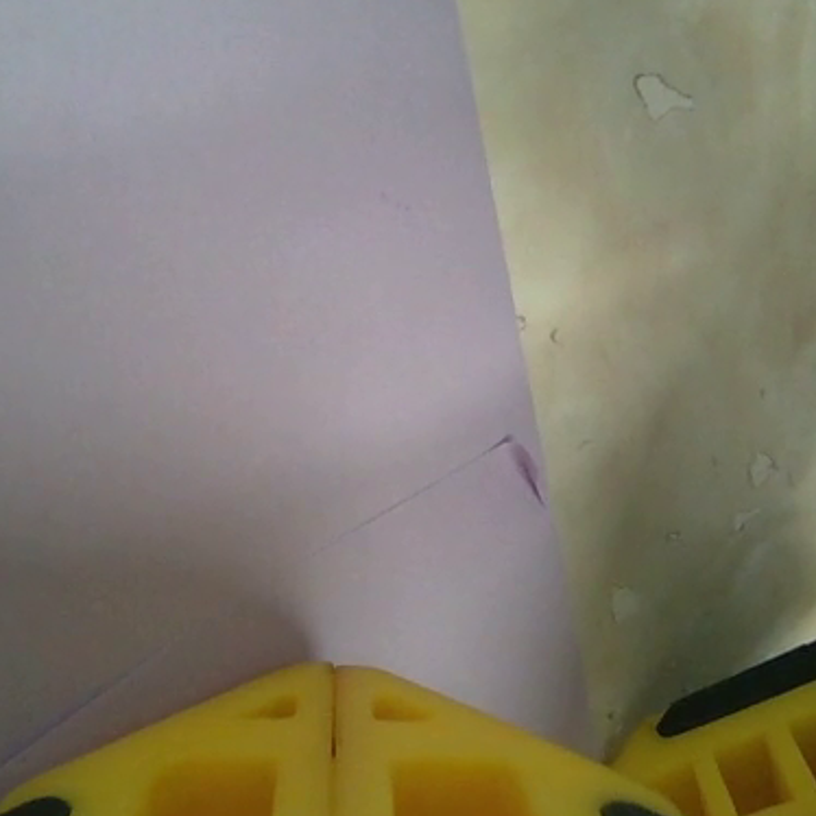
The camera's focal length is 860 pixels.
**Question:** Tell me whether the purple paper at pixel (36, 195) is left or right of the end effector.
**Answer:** left

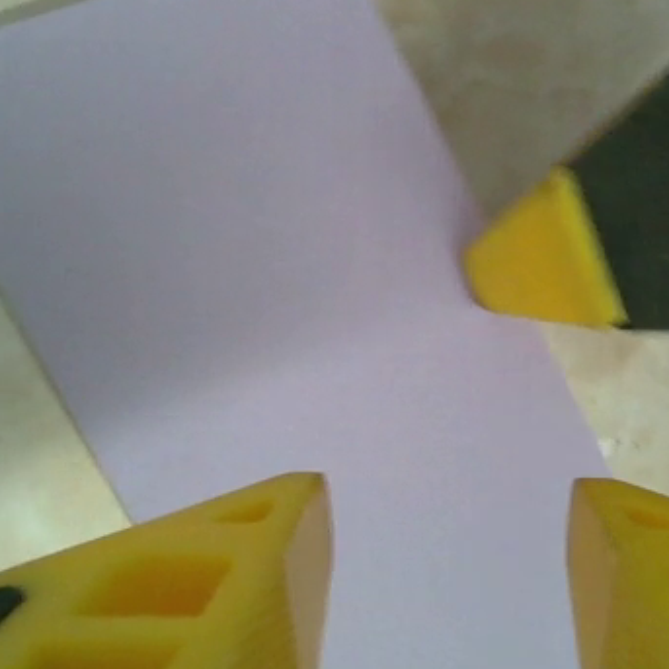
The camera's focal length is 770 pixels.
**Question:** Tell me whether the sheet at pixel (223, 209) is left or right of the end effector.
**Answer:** left

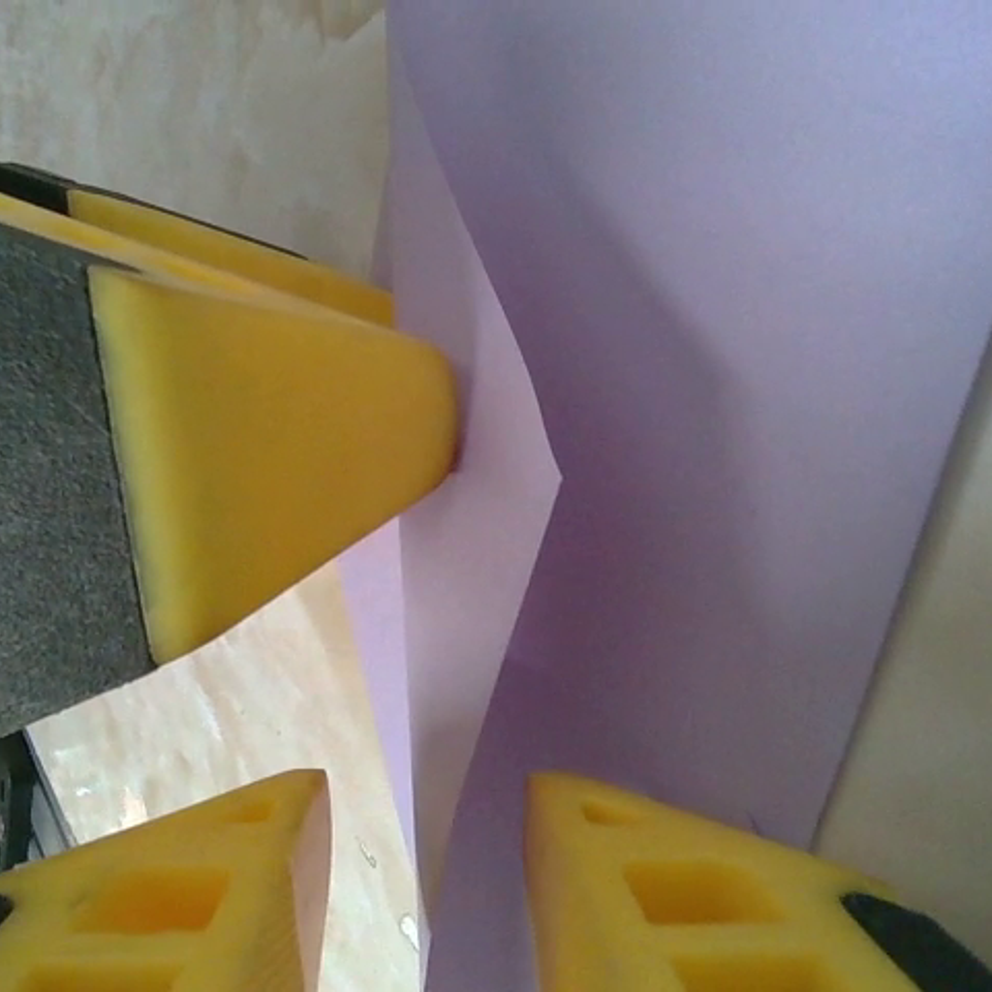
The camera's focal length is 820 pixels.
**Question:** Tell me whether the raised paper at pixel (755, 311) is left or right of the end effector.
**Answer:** right

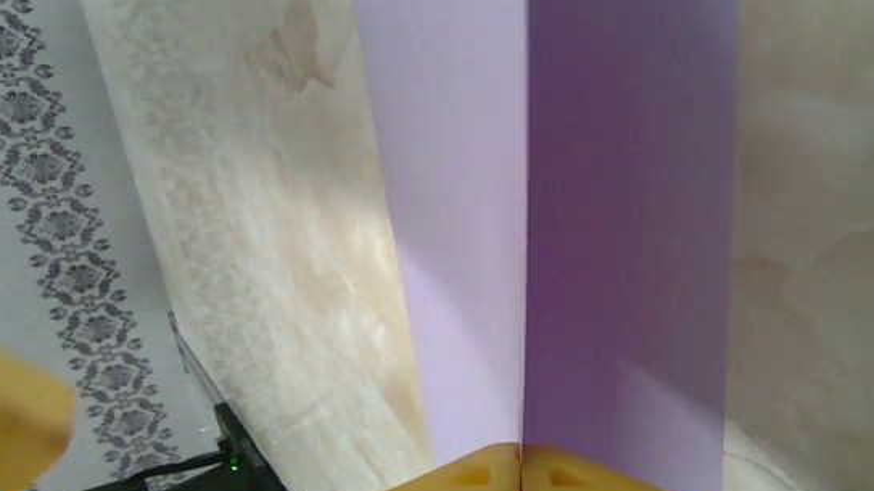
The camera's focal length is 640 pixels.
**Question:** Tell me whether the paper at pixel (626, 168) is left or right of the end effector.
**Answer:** right

